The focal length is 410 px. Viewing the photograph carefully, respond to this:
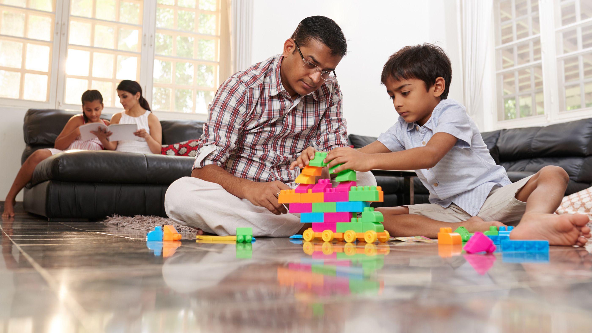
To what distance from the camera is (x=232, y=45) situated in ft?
14.5

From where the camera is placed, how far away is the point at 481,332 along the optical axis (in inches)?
12.3

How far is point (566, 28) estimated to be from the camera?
403 cm

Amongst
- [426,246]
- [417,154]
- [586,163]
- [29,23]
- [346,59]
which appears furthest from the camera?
[346,59]

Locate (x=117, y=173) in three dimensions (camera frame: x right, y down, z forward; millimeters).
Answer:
(-1047, 38, 2432)

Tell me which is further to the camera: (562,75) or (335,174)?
(562,75)

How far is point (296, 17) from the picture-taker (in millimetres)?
4758

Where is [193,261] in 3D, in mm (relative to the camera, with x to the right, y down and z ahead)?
(-179, 166, 725)

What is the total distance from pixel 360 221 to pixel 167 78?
3767 millimetres

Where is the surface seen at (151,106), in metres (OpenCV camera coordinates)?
(-1.50, -0.62, 4.31)

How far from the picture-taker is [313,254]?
0.86 m

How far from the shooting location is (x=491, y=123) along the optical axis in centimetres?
470

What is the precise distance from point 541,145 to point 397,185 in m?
1.19

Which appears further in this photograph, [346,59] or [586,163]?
[346,59]

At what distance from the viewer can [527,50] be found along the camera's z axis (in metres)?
4.40

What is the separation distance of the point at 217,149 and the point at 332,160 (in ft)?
1.41

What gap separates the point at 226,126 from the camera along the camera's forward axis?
146 centimetres

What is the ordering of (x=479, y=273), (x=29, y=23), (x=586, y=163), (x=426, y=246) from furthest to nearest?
1. (x=29, y=23)
2. (x=586, y=163)
3. (x=426, y=246)
4. (x=479, y=273)

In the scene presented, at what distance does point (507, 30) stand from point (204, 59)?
11.1 ft

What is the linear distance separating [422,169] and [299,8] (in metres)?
3.72

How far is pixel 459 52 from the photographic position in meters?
4.88

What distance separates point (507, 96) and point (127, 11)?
4175mm

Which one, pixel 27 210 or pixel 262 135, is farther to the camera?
pixel 27 210
